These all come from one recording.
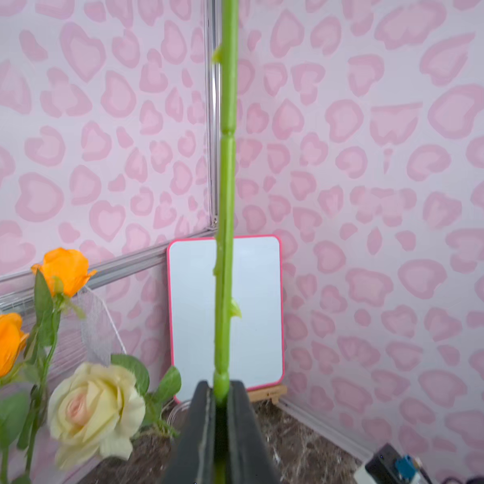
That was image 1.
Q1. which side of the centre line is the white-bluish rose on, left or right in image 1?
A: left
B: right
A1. A: left

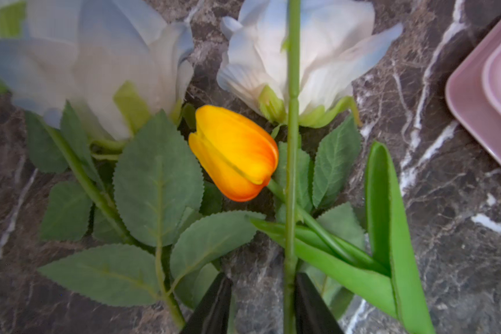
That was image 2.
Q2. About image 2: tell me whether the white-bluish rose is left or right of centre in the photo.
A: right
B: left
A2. A: right

